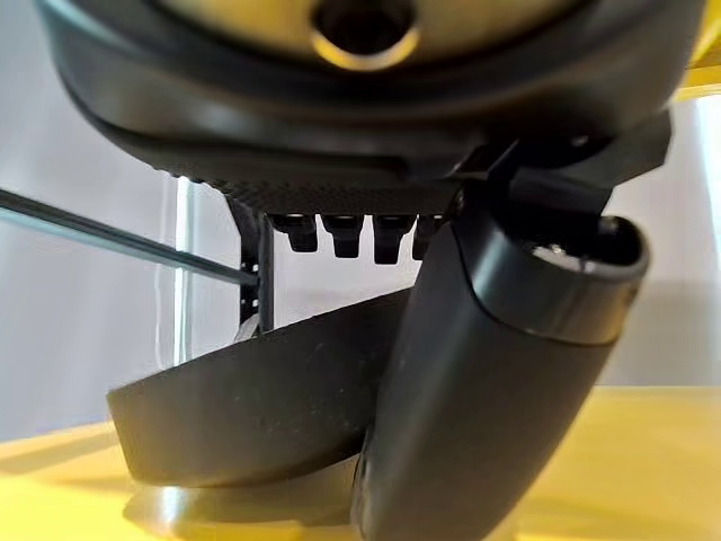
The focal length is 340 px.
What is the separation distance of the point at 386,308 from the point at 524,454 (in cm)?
4.5

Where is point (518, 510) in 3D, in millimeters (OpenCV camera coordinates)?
(54, 86, 130)

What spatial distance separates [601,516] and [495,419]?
0.095m

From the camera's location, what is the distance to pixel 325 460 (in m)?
0.094

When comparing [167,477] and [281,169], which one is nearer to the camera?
[281,169]

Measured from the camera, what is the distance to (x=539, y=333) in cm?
6.2

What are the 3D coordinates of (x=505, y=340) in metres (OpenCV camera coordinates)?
(0.024, 0.011, 0.065)

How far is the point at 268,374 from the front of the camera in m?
0.090

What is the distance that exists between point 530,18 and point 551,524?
14.9 centimetres

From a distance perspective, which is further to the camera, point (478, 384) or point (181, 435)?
point (181, 435)

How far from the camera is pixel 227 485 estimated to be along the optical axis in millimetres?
98

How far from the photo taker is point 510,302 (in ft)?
0.200

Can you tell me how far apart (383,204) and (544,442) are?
65mm

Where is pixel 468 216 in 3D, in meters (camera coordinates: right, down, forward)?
(0.017, -0.013, 0.065)

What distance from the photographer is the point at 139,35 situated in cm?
4.4

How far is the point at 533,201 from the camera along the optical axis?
0.061m

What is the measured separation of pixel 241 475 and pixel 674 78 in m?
0.126

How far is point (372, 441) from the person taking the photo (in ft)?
0.291

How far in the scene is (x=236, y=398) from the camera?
0.301ft

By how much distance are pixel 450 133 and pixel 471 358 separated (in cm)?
4.2
